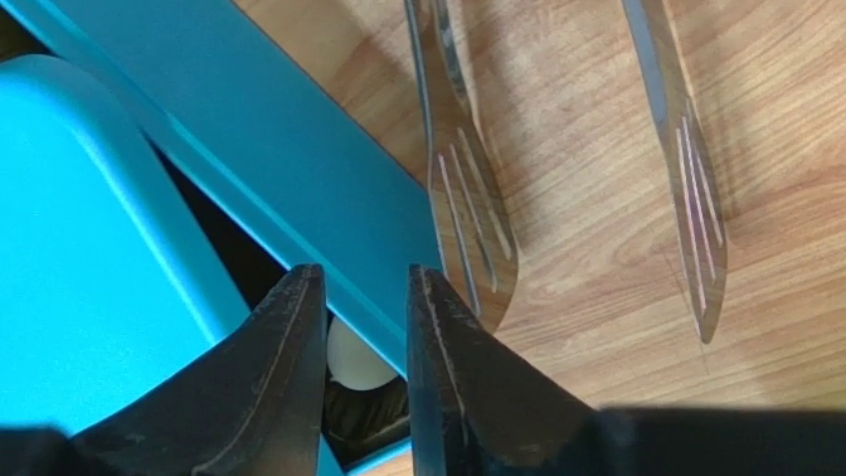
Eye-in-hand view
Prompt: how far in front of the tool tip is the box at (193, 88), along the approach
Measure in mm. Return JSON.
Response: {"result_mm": 63}

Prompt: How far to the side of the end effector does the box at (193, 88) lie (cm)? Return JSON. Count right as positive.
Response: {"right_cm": -4.1}

